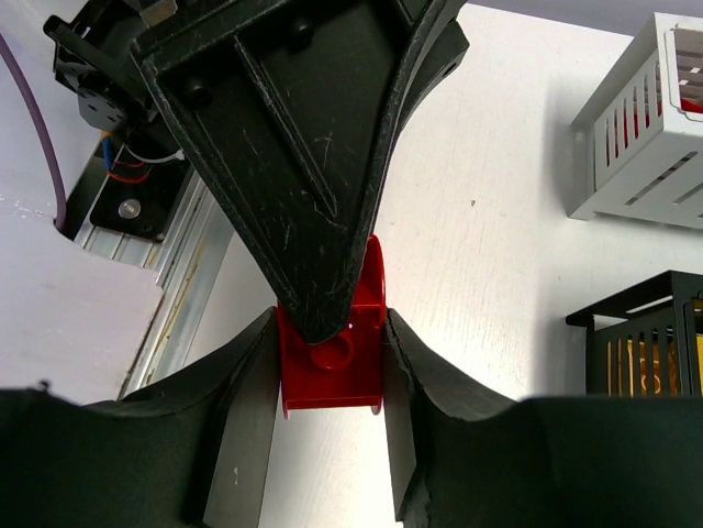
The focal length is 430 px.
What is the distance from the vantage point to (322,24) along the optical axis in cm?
10.9

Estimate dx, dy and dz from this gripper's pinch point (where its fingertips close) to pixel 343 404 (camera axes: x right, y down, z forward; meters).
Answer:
(0.004, 0.025, -0.017)

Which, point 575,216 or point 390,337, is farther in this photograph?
point 575,216

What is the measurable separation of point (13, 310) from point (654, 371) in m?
0.486

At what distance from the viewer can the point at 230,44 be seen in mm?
100

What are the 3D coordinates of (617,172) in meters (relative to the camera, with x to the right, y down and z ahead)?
(0.205, -0.076, 0.329)

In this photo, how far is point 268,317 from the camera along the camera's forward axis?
0.135 meters

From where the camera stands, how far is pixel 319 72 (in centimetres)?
11.1

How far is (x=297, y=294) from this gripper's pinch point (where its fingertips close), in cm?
3.4

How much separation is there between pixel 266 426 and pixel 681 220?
1.348ft

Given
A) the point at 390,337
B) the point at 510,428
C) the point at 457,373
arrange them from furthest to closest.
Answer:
1. the point at 390,337
2. the point at 457,373
3. the point at 510,428

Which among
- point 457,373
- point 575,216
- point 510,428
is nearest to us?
point 510,428

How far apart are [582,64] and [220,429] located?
0.534 m

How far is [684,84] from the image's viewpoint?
35.1cm

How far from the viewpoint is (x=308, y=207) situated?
11.4cm

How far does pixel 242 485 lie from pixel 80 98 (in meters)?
0.320

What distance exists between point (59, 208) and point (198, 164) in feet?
1.204

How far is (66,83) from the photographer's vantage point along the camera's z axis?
0.303 metres

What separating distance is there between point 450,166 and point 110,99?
291mm

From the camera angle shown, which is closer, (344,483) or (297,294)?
(297,294)

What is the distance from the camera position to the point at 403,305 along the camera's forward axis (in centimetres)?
37.3

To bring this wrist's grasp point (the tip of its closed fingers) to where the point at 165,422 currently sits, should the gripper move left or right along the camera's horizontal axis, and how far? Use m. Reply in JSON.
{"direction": "left", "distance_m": 0.017}

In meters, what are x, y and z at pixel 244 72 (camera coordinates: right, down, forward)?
(-0.027, -0.049, 0.107)

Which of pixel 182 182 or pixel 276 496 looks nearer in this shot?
pixel 276 496

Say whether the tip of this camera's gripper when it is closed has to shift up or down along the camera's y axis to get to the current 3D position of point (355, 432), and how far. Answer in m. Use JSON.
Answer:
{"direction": "down", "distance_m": 0.112}

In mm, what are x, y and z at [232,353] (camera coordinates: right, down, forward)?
(-28, 20, 101)

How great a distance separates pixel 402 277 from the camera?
38.1cm
